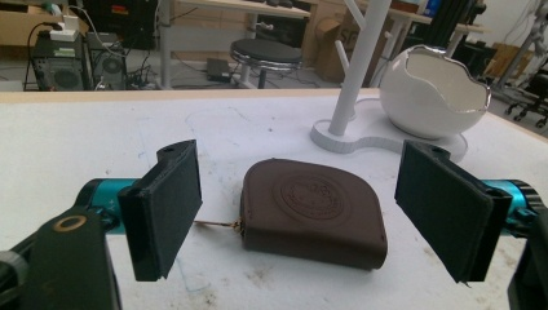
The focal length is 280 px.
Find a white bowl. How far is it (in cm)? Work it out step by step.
Position in the image: (434, 100)
Edges: (386, 69), (474, 123)
Size in pixels = √((474 - 386)² + (123 - 69)²) = 103 px
Physical size ≈ 12.7 cm
Depth = focal length × physical size / size in pixels = 280 × 12.7 / 103 = 34.5 cm
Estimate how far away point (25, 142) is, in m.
0.24
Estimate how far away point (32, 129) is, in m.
0.26
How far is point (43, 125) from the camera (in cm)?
26.5
